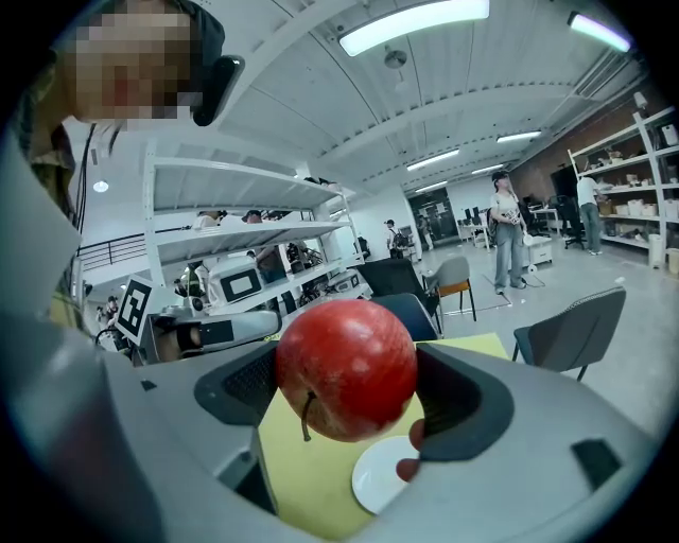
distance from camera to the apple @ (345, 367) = 0.2 feet
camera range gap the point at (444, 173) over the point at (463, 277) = 9.5 feet
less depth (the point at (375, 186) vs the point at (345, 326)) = The point at (345, 326)
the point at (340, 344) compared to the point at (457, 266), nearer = The point at (340, 344)
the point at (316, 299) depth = 6.5 feet
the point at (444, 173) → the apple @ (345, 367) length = 20.1 feet
